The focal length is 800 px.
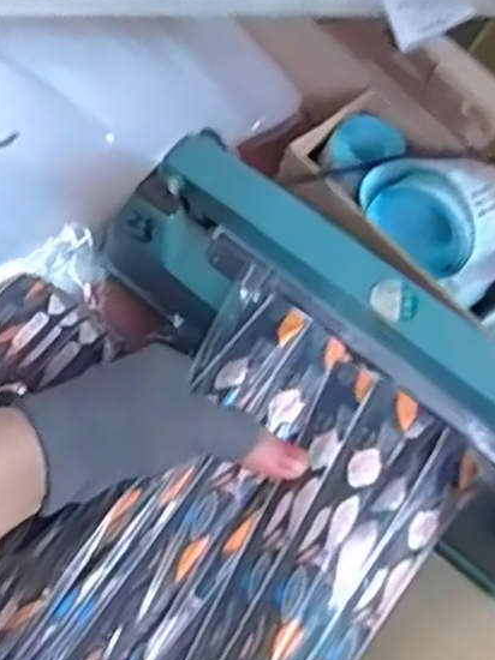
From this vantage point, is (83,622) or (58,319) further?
(58,319)

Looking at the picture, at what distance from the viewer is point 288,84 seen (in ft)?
1.766

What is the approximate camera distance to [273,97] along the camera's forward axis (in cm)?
53.8

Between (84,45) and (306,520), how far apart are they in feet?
1.056

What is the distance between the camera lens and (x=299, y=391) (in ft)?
1.344

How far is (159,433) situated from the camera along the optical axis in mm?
370

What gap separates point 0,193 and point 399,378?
269 mm

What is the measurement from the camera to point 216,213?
1.409ft

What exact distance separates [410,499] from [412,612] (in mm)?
222

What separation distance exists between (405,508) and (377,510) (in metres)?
0.013

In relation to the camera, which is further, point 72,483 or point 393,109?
point 393,109

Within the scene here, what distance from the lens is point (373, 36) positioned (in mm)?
504

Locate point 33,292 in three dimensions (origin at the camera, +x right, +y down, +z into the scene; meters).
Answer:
(-0.128, -0.022, 0.461)

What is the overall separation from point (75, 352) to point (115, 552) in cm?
12.5

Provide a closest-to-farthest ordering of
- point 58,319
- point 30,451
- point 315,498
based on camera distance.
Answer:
point 30,451
point 315,498
point 58,319

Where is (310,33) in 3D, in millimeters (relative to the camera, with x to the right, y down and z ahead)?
(41, -195, 515)

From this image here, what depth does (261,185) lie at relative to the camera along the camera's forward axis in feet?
1.400

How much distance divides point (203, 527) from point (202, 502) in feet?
0.037

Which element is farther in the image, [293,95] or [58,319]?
[293,95]

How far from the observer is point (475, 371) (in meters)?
0.410

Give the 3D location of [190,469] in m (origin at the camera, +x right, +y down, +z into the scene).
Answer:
(-0.029, 0.065, 0.390)

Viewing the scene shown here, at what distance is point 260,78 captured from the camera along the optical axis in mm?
528

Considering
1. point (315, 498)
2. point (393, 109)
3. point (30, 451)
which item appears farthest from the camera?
point (393, 109)
